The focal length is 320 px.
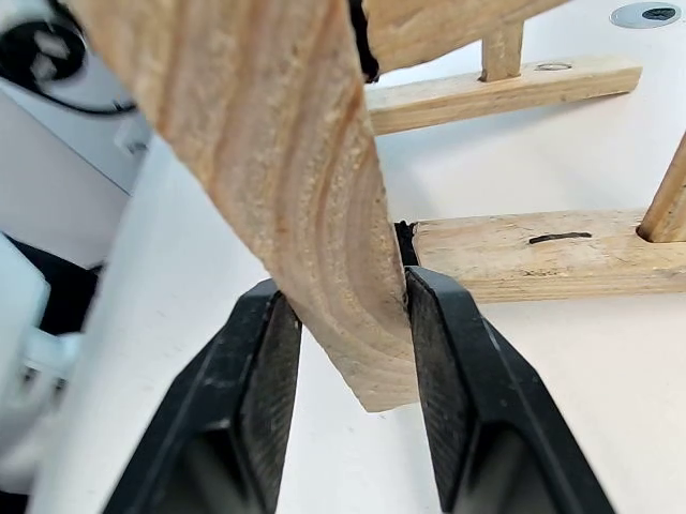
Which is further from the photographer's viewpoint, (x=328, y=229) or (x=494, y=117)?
(x=494, y=117)

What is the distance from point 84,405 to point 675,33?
0.55 m

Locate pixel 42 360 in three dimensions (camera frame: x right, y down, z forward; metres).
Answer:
(-0.218, 0.067, 0.229)

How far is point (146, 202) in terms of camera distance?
0.33m

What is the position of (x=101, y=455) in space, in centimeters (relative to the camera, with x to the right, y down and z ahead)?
(-14.2, 10.8, 18.5)

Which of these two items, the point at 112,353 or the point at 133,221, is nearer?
the point at 112,353

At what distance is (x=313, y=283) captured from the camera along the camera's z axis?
0.240ft

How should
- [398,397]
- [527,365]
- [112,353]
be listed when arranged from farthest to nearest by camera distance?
[112,353]
[398,397]
[527,365]

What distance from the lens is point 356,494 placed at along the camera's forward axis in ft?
0.45

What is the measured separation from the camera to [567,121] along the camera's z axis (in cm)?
23.5

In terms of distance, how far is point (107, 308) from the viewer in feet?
0.84

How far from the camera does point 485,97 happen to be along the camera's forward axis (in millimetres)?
238

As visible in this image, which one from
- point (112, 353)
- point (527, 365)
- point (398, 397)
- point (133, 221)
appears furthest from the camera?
point (133, 221)

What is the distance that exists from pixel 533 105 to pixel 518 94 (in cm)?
1.6

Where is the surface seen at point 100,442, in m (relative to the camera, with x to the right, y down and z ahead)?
(-0.146, 0.103, 0.189)

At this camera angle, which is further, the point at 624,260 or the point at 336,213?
the point at 624,260

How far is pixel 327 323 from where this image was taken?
0.08m

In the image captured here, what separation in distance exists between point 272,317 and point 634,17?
0.45m

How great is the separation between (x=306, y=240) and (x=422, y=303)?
0.03 meters

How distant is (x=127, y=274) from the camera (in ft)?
0.90

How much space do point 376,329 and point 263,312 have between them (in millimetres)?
35

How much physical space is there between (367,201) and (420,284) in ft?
0.09

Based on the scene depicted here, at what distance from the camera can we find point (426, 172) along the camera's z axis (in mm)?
242
